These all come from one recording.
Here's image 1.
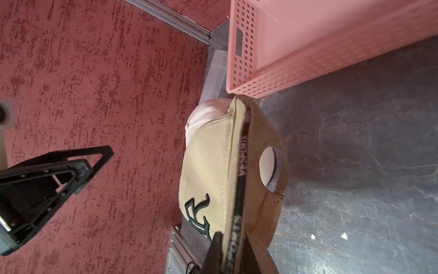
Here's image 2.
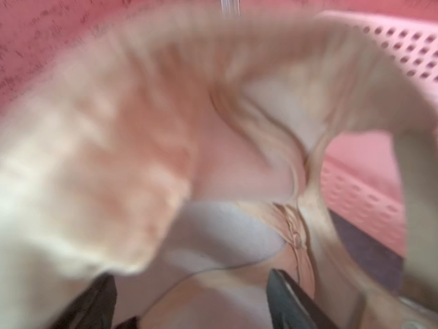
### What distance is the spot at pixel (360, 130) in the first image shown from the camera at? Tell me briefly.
Its depth is about 25.4 cm.

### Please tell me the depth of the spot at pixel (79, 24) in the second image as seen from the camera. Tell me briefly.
Maybe 43.2 cm.

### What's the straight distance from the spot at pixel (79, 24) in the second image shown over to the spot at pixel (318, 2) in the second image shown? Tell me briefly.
48.0 cm

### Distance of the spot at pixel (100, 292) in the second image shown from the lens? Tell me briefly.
It's about 7.7 cm away.

